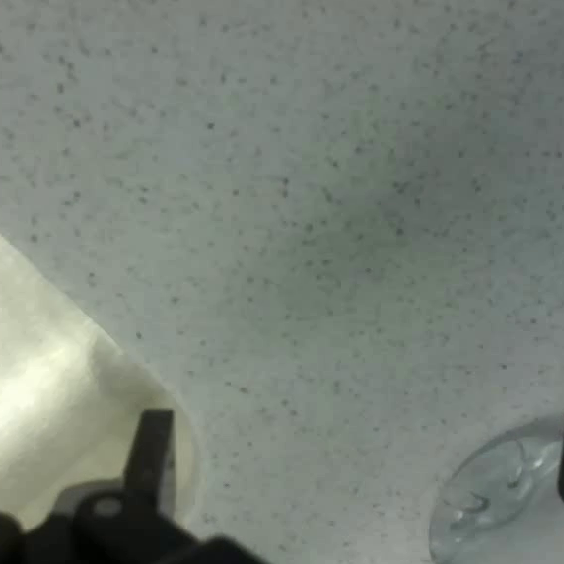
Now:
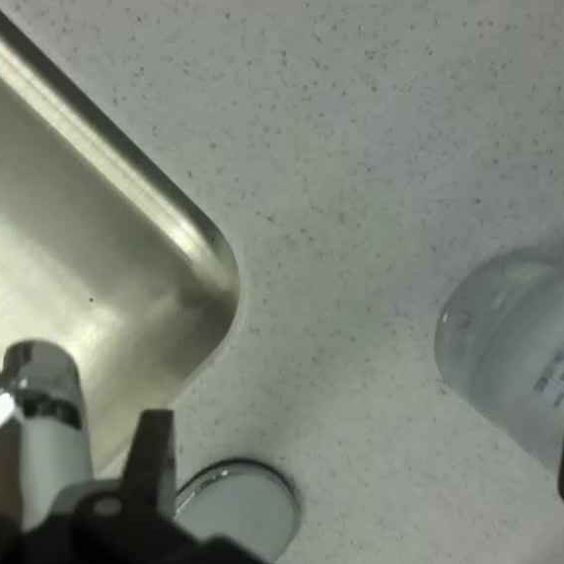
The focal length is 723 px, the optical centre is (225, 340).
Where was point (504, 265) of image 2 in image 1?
[523, 442]
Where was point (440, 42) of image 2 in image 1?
[493, 178]
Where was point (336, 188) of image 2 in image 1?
[335, 353]
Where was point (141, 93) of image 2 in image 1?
[76, 231]
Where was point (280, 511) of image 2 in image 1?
out of view
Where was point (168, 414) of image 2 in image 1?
on the gripper
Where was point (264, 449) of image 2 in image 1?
out of view
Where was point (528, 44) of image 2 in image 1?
out of view
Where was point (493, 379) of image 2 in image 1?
out of view
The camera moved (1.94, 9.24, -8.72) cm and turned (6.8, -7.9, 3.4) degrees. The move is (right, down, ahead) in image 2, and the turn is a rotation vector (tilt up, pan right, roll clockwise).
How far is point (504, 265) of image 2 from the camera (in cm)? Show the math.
Match in image 1: (523, 442)
Lens distortion: small
Without the rotation = (523, 442) rotated by (-6.8, 7.9, -3.4) degrees = (666, 519)
Shift in y = 519 − 265 = 254 px
Pixels from centre = 519 − 340 = 179 px
Depth = (focal length × move down − pixels from centre × move ahead) ÷ shift = (723 × 9.24 − 179 × (-8.72)) ÷ 254 = (6680.52 − (-1560.88)) ÷ 254 = 8241.4 ÷ 254 = 32.4 cm
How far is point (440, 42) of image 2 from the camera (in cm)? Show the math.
Match in image 1: (493, 178)
Lens distortion: small
Without the rotation = (493, 178) rotated by (-6.8, 7.9, -3.4) degrees = (598, 240)
Shift in y = 240 − 42 = 198 px
Pixels from centre = 240 − 340 = -100 px
Depth = (focal length × move down − pixels from centre × move ahead) ÷ shift = (723 × 9.24 − (-100) × (-8.72)) ÷ 198 = (6680.52 − 872) ÷ 198 = 5808.52 ÷ 198 = 29.3 cm
